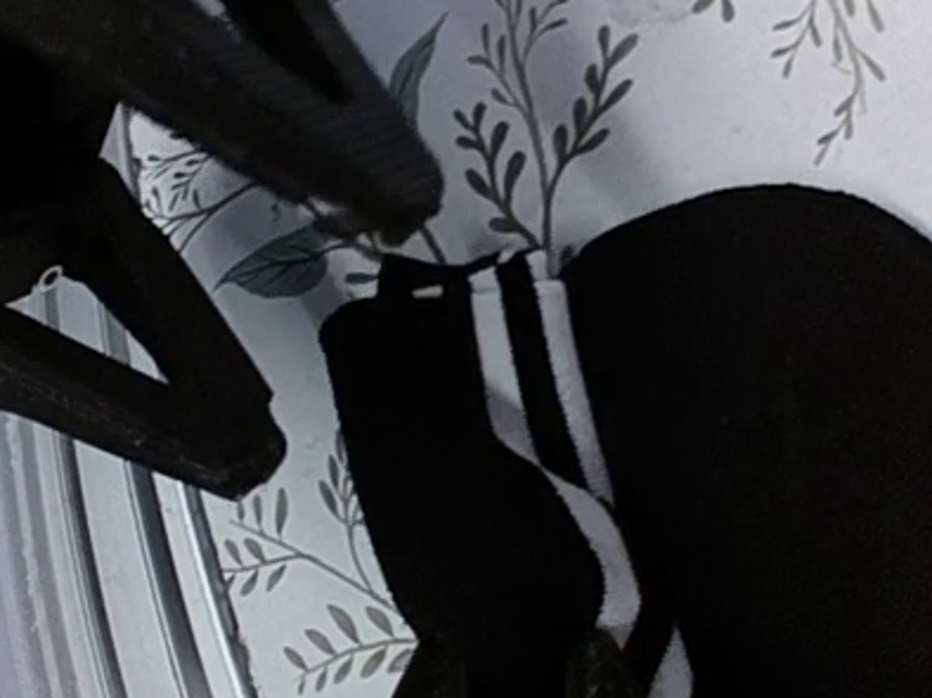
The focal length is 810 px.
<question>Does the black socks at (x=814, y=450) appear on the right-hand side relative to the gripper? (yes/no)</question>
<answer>yes</answer>
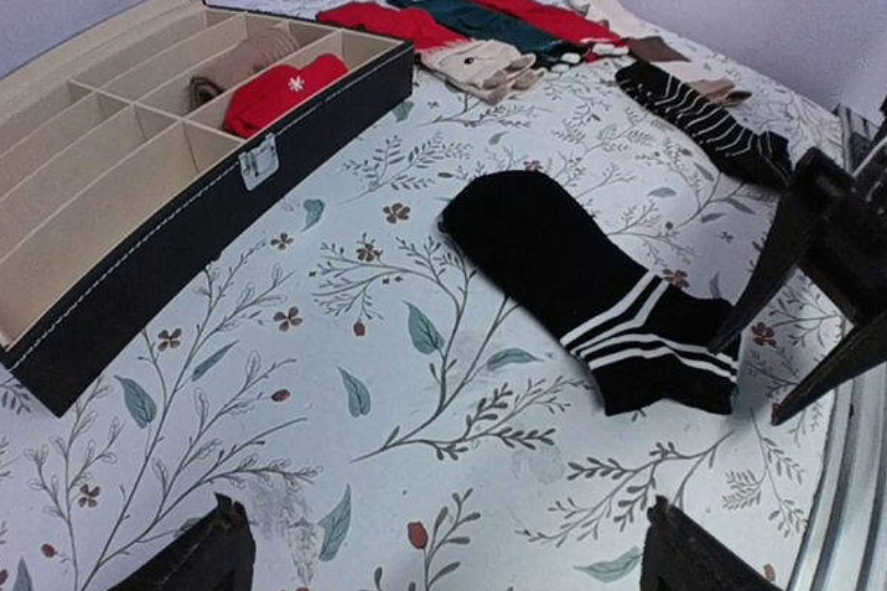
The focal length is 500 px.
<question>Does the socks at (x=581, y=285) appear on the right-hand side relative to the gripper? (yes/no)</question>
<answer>yes</answer>
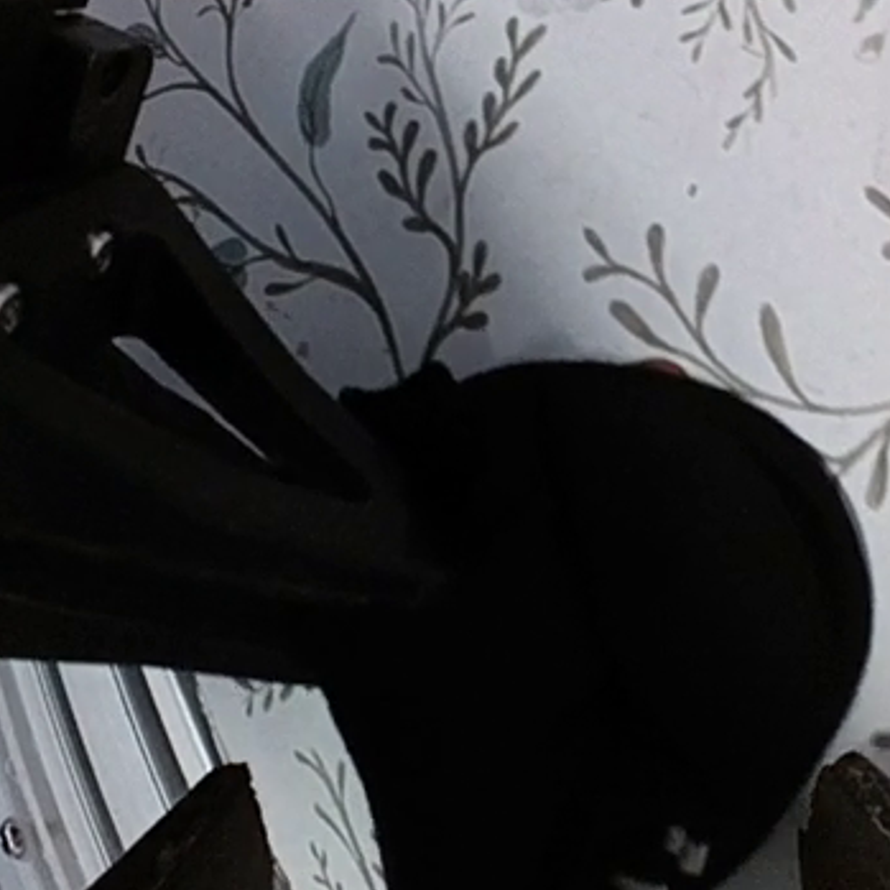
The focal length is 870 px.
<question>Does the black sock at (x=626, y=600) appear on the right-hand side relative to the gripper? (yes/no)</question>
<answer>yes</answer>
